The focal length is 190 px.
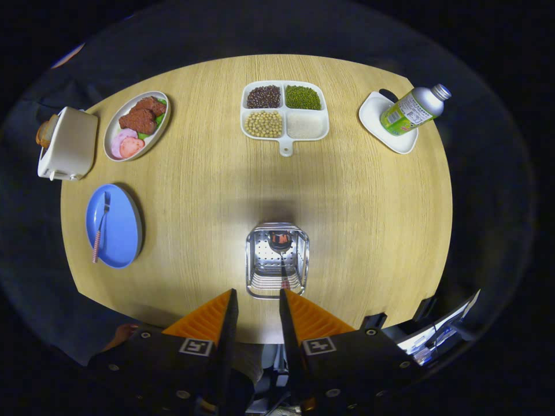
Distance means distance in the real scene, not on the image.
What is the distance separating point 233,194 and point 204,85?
30.9cm

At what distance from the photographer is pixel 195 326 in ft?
0.252

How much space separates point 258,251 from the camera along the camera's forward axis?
0.294 m

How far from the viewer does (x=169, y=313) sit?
0.323 meters

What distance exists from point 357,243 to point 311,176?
156 millimetres

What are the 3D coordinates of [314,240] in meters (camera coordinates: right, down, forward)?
(0.063, 0.063, 0.312)

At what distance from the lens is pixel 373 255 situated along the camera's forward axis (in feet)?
1.019

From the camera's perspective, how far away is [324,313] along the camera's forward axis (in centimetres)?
9.7

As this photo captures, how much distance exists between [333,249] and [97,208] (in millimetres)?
540

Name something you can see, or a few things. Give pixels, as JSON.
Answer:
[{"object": "bottle", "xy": [413, 110]}]

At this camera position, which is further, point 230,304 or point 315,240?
point 315,240

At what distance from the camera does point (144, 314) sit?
1.067ft

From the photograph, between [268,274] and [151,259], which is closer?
[268,274]

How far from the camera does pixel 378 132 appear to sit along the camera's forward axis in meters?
0.300

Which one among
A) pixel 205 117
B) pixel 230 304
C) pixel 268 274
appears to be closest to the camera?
pixel 230 304

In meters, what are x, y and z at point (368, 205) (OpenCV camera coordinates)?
(0.162, -0.005, 0.309)

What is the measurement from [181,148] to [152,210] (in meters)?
0.153

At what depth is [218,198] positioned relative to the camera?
12.47 inches
